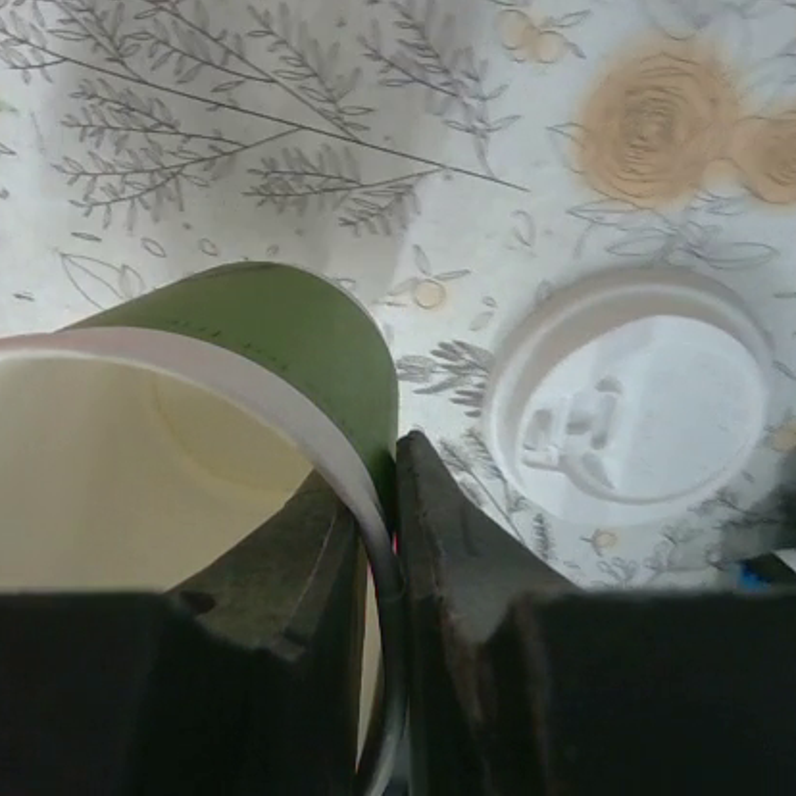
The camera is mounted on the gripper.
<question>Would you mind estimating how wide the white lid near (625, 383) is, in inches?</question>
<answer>3.4 inches</answer>
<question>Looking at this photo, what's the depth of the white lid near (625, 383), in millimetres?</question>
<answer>253 millimetres</answer>
